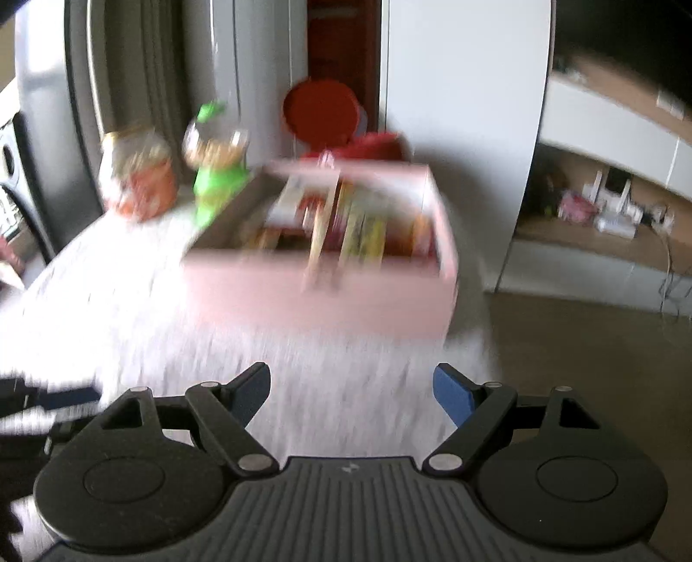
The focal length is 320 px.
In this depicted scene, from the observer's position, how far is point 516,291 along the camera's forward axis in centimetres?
106.7

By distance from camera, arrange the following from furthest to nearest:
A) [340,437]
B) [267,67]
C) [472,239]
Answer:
[472,239] > [267,67] > [340,437]

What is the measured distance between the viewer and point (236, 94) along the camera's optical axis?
0.651 metres

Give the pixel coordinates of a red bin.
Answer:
(346,134)

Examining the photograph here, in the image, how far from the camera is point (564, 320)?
3.231 feet

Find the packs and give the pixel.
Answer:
[346,221]

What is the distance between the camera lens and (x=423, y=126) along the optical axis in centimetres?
80.0

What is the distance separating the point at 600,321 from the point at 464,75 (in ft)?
3.272

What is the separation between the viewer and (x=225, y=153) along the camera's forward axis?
0.354 metres

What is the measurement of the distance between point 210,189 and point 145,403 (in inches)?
13.96

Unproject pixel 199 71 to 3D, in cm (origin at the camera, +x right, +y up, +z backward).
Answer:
(-37.4, 55.7, -61.2)

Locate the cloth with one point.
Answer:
(130, 311)

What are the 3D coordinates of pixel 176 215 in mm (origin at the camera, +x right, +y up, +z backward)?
(-215, 96, -359)

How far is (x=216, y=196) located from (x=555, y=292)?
115.5 centimetres

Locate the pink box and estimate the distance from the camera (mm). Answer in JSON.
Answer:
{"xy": [325, 298], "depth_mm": 214}

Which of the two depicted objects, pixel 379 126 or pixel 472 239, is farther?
pixel 472 239

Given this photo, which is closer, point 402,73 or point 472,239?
point 402,73

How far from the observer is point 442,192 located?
903 mm

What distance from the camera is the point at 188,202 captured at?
397mm

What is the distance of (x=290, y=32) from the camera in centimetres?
61.9

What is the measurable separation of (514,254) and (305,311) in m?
0.968
